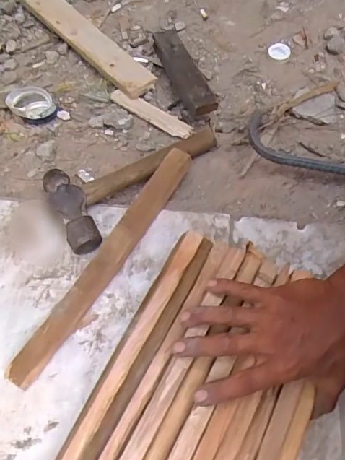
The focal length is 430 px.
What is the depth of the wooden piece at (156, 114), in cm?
68.9
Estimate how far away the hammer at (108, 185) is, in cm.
59.4
